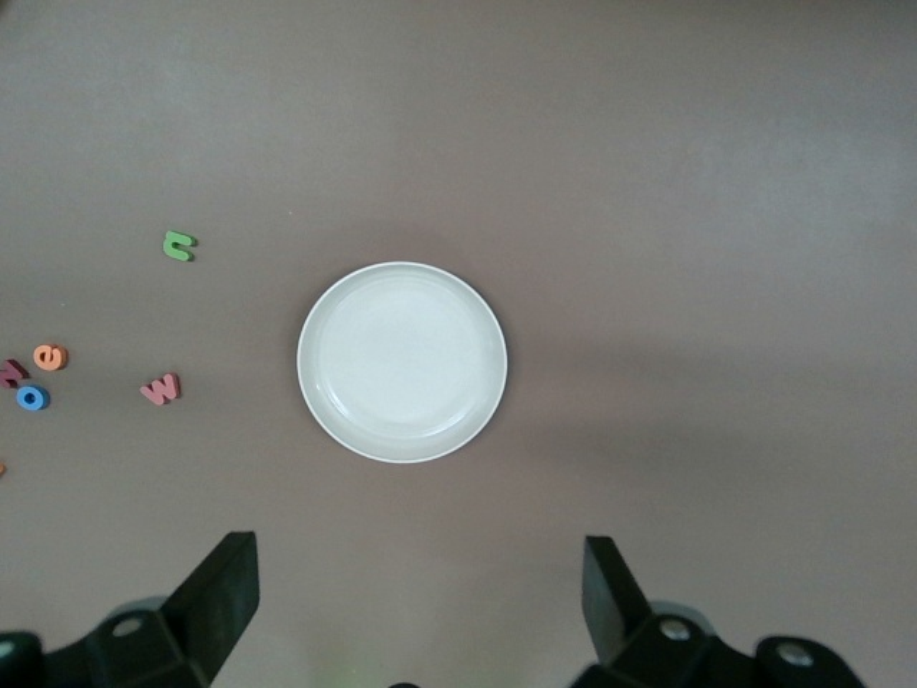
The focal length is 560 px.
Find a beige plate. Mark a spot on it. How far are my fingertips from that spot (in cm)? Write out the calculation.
Where the fingertips would meet: pixel (425, 548), depth ~ 16.4 cm
Beige plate: pixel (403, 361), depth ~ 54.3 cm
Forward = object depth - fingertip depth = 54.3 - 16.4 = 37.9 cm
Right of the fingertips ~ -4.7 cm
Down from the fingertips ~ -4.5 cm
Total distance = sqrt(forward**2 + right**2 + down**2) = sqrt(37.9**2 + (-4.7)**2 + (-4.5)**2) = 38.5 cm
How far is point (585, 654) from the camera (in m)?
0.633
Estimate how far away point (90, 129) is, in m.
0.492
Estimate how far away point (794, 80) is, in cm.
49.7
